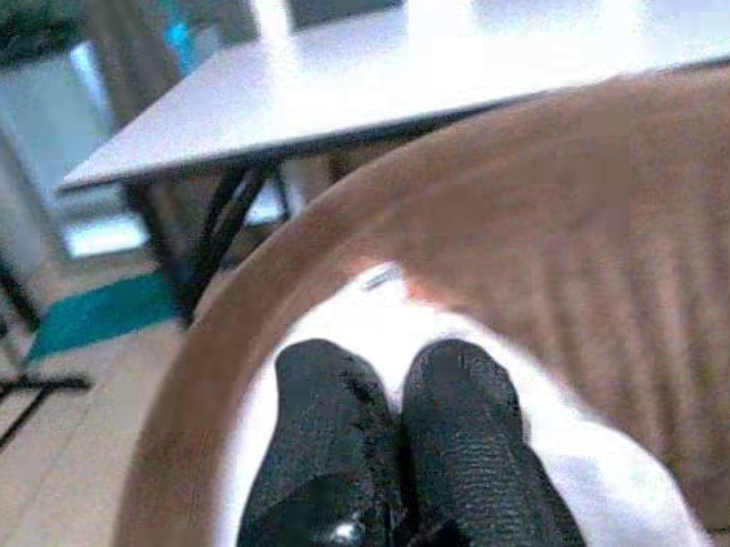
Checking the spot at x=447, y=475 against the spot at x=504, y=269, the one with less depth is the spot at x=447, y=475.
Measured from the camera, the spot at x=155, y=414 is 17.4 inches away.
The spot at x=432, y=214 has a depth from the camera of 20.2 inches.
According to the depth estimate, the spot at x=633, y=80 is 21.8 inches from the camera.
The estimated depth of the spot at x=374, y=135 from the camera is 25.4 inches.
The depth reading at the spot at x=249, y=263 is 20.6 inches.
